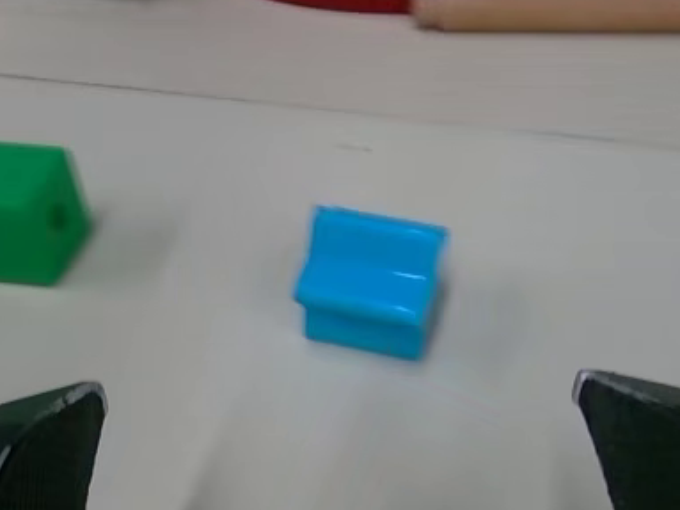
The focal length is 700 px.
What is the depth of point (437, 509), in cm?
14.2
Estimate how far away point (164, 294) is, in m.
0.193
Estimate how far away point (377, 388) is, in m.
0.166
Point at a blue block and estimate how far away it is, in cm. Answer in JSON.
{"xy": [373, 281], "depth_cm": 16.2}
